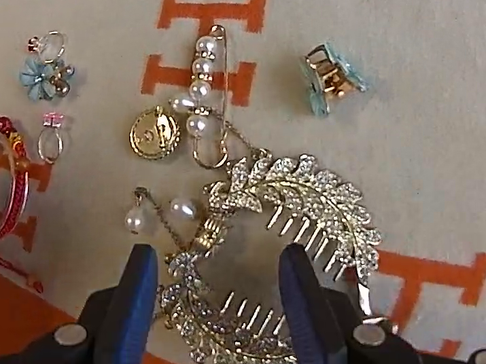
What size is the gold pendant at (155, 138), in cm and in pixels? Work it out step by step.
Physical size ≈ 2.0 cm
Opposite edges: (145, 110), (163, 158)
Size in pixels = √((163 - 145)² + (158 - 110)²) = 51 px
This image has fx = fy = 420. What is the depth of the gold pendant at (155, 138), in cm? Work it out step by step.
Depth = focal length × physical size / size in pixels = 420 × 2.0 / 51 = 16.5 cm
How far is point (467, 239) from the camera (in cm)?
10.9
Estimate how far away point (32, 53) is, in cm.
19.5
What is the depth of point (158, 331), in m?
0.141
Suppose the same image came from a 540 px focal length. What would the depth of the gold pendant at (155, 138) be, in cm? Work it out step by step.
Depth = focal length × physical size / size in pixels = 540 × 2.0 / 51 = 21.2 cm
